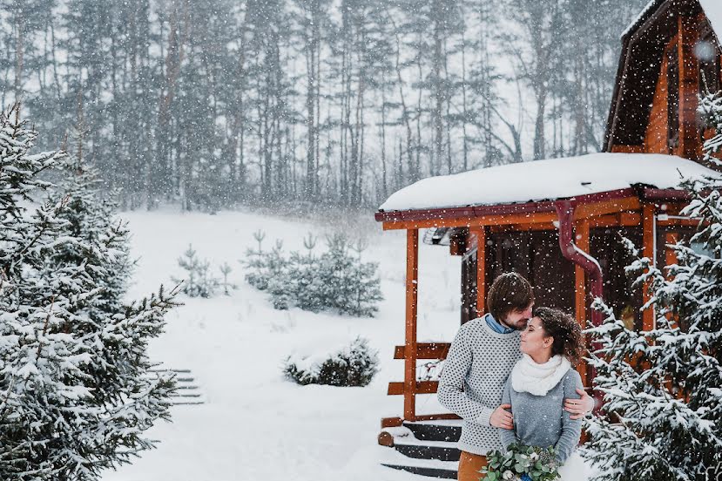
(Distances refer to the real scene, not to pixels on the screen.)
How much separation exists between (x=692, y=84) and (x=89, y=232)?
9.16 meters

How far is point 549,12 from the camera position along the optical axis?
32.7 metres

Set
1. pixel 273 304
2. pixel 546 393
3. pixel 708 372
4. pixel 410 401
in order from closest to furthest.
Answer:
pixel 546 393 → pixel 708 372 → pixel 410 401 → pixel 273 304

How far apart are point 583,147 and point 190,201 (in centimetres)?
1996

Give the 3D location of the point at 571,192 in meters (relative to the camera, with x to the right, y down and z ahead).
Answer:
(2.47, -0.57, 7.72)

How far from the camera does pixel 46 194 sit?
475 centimetres

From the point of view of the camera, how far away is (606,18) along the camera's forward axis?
31.4m

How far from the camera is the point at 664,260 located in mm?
8818

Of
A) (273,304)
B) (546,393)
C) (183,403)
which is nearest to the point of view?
(546,393)

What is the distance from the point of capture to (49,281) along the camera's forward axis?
15.0ft

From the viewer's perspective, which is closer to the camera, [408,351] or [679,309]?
[679,309]

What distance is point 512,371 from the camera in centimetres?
336

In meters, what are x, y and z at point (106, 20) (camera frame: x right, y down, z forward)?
(-13.43, -11.61, 34.89)

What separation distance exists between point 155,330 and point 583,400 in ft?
9.22

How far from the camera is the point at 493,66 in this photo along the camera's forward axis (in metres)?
34.9

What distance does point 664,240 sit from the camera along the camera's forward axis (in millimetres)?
8844

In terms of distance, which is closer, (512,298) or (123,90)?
(512,298)

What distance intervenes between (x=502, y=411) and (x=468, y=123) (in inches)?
1318

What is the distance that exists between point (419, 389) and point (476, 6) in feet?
99.5

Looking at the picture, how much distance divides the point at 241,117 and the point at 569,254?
3094 centimetres

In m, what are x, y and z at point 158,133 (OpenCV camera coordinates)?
(-10.51, -5.55, 34.29)

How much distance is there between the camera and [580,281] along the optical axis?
812cm
